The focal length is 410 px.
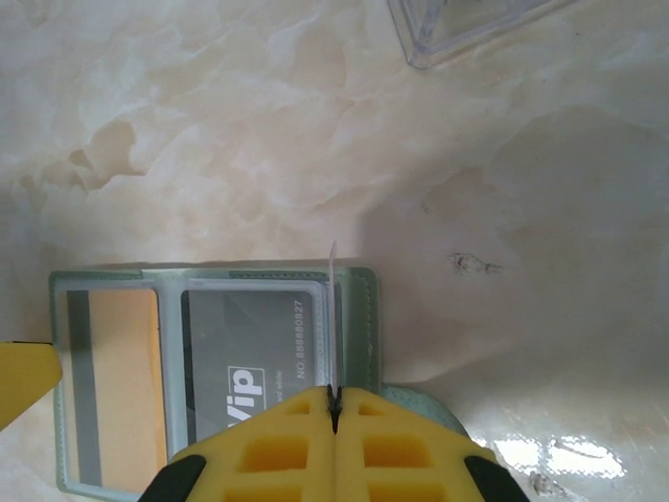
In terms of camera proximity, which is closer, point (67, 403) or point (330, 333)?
point (330, 333)

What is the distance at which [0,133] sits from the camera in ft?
0.673

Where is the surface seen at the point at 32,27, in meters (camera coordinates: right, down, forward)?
(-0.144, -0.109, 0.195)

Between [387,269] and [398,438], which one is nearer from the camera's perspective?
[398,438]

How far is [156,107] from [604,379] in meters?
0.190

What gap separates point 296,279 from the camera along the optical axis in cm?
14.7

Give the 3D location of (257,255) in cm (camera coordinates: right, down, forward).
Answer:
(-2.9, 0.0, 15.8)

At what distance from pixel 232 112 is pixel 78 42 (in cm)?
9.1

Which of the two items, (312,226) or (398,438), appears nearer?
(398,438)

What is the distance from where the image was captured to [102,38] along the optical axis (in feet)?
0.591

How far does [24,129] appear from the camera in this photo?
0.653 feet

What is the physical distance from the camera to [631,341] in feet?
0.384

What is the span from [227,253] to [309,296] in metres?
0.041

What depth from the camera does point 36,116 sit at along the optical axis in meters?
0.196

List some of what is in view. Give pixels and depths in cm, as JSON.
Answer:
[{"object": "grey credit card", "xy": [251, 345], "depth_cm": 14.8}]

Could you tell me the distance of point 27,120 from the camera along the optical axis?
198mm

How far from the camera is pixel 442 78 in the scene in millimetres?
132

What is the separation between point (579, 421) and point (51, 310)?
0.221 meters
